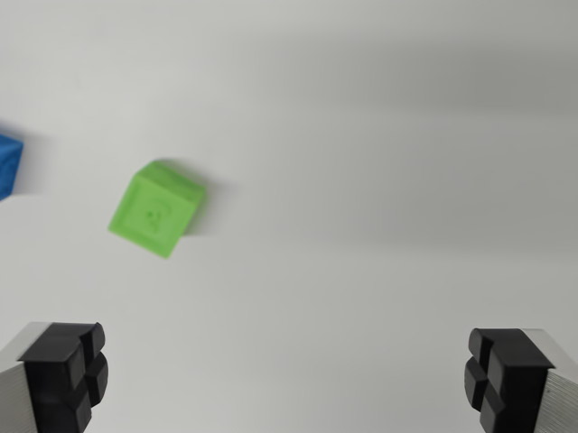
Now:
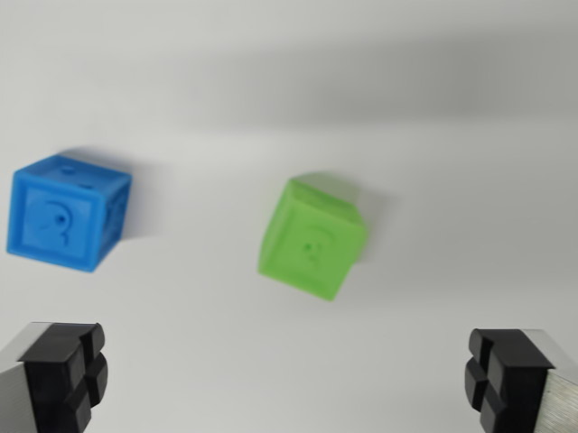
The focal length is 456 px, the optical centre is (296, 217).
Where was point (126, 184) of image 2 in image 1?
[18, 150]
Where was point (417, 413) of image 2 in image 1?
[251, 364]
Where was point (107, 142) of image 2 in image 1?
[6, 114]
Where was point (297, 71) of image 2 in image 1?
[161, 78]
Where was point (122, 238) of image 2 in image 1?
[12, 193]
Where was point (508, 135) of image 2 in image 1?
[325, 149]
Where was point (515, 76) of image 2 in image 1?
[330, 104]
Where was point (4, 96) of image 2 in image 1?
out of view
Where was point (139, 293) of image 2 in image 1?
[25, 240]
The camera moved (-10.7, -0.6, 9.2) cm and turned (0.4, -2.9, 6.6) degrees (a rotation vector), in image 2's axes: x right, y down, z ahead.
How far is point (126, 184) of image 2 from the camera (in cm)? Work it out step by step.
Same point in image 1: (18, 150)
Lens distortion: small
Corrected for the turn = (18, 150) rotated by (-0.4, 2.9, -6.6) degrees = (43, 185)
Parallax in x = 43 - 126 = -83 px
Pixels from centre = 43 - 296 = -253 px
Depth = (focal length * move right - pixels from centre * move ahead) / parallax = (456 * (-10.7) - (-253) * 9.2) / (-83) = (-4879.2 - (-2327.6)) / (-83) = -2551.6 / (-83) = 30.7 cm
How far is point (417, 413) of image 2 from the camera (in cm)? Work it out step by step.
Same point in image 1: (251, 364)
Lens distortion: small
Corrected for the turn = (251, 364) rotated by (-0.4, 2.9, -6.6) degrees = (291, 370)
Parallax in x = 291 - 417 = -126 px
Pixels from centre = 291 - 296 = -5 px
Depth = (focal length * move right - pixels from centre * move ahead) / parallax = (456 * (-10.7) - (-5) * 9.2) / (-126) = (-4879.2 - (-46)) / (-126) = -4833.2 / (-126) = 38.4 cm
